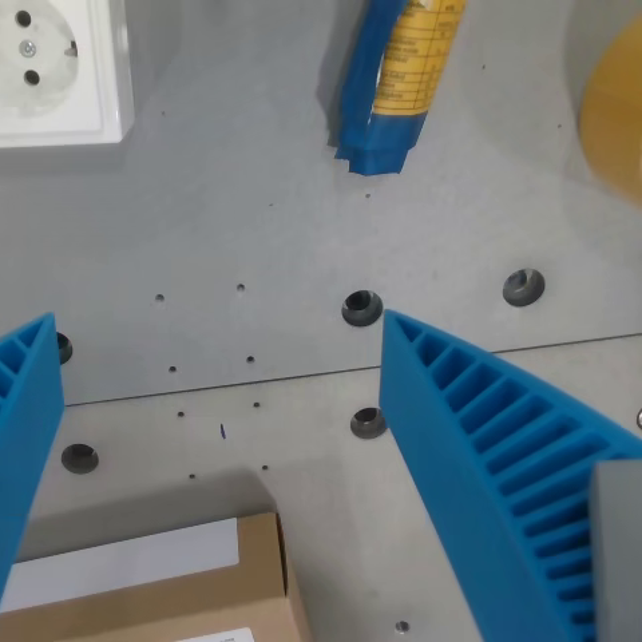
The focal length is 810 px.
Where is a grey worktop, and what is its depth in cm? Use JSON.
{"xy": [228, 228], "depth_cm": 34.4}
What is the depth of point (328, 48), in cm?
31.3
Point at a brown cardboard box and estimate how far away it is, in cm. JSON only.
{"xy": [189, 589], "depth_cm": 36.5}
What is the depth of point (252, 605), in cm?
34.9
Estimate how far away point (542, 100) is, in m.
0.322
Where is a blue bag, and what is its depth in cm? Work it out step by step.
Position in the image: (391, 82)
Edge pixels: (347, 65), (433, 94)
Size in the image = sqrt((433 - 347)^2 + (94 - 65)^2) = 91 px
True size ≈ 3.3 cm
Depth = focal length * true size / size in the image = 810 * 3.3 / 91 = 29.4 cm
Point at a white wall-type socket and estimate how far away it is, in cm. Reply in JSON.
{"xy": [24, 71], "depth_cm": 28.4}
